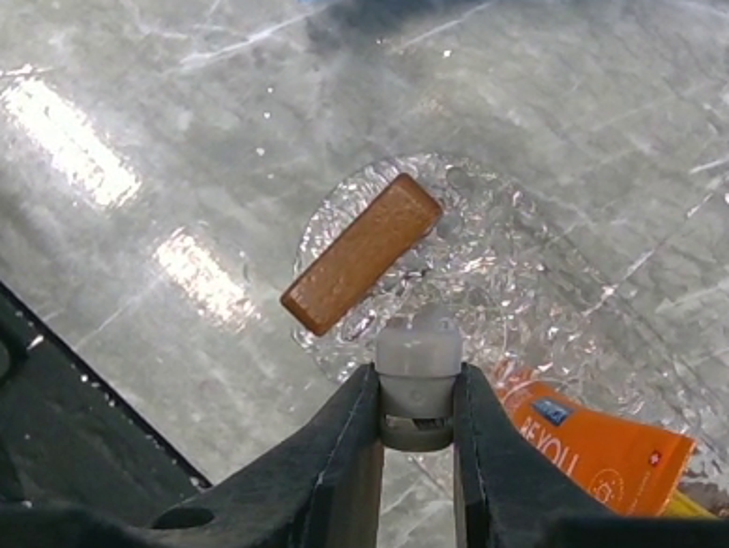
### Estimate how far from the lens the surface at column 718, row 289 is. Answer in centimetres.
Maybe 31.8 centimetres.

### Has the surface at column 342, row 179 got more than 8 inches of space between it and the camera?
Yep.

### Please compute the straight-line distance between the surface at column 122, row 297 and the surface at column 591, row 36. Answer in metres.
Approximately 0.232 metres.

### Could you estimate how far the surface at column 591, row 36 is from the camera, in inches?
12.3 inches, roughly.

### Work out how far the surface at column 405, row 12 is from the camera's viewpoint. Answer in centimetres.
Maybe 31.6 centimetres.

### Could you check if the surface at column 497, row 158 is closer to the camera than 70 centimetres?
Yep.

